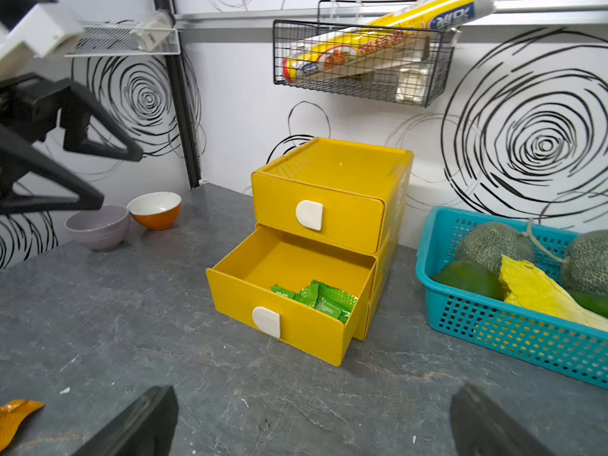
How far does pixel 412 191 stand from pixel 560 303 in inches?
13.15

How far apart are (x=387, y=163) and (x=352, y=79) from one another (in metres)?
0.142

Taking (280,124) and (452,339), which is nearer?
(452,339)

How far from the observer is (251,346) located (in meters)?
0.441

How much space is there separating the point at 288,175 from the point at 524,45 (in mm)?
435

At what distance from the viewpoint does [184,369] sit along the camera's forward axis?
40.8 centimetres

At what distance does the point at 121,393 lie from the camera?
0.381m

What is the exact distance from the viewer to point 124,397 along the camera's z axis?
0.376m

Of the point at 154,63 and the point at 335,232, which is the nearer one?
the point at 335,232

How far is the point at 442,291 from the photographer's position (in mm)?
387

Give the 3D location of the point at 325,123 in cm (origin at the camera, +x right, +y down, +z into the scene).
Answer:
(5.4, -23.2, 70.5)

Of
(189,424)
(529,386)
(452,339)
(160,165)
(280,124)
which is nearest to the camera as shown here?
(189,424)

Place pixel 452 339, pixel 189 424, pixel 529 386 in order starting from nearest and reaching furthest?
pixel 189 424, pixel 529 386, pixel 452 339

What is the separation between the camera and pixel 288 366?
41.2 cm

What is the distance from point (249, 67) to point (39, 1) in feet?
1.997

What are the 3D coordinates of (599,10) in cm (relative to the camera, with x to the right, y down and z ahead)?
(40.2, -27.5, 38.8)

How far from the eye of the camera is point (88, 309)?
503 millimetres

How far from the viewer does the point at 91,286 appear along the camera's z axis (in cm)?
55.4

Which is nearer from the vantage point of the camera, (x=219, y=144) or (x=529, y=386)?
(x=529, y=386)

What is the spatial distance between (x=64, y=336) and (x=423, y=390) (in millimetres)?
531

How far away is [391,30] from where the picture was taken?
15.43 inches

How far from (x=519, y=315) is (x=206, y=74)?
89.1cm

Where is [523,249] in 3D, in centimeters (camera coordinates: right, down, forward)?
(35.5, 3.2, 46.0)
